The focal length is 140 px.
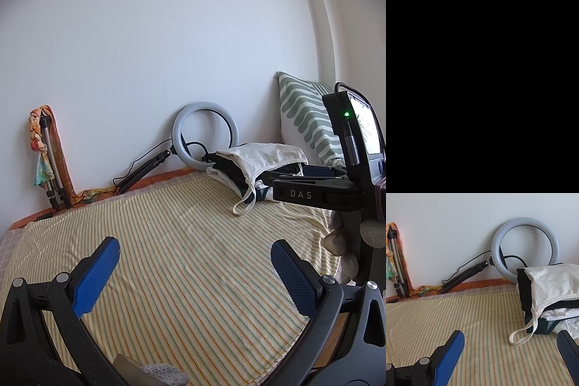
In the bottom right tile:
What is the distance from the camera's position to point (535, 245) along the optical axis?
510 mm

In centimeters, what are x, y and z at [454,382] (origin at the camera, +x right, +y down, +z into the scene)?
(-6.2, 17.3, 22.4)

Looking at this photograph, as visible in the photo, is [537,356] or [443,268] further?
[443,268]

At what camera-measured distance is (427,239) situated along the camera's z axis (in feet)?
1.721

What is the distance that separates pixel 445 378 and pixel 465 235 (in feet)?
1.691

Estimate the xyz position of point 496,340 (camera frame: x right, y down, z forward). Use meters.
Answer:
(0.028, 0.112, 0.298)

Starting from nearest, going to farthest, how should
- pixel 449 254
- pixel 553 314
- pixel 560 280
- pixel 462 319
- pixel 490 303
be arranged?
pixel 553 314
pixel 560 280
pixel 462 319
pixel 490 303
pixel 449 254

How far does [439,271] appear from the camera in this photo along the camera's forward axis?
1.934 feet

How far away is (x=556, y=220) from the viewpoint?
46.2 centimetres

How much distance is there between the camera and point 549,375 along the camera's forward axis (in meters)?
0.194

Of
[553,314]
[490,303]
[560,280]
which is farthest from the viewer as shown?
[490,303]

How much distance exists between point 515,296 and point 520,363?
237 mm

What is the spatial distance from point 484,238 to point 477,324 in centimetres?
32.7

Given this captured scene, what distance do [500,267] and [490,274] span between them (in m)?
0.090

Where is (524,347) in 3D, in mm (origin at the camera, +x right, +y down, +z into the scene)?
(83, 120, 264)

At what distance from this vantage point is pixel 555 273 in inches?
13.63

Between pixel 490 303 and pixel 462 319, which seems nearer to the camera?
pixel 462 319

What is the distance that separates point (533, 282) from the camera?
30.2 centimetres

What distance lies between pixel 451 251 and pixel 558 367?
52.2cm

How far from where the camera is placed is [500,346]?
0.922 ft

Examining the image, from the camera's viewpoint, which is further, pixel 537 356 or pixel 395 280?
pixel 395 280

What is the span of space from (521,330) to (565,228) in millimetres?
464

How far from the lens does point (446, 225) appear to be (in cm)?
49.8
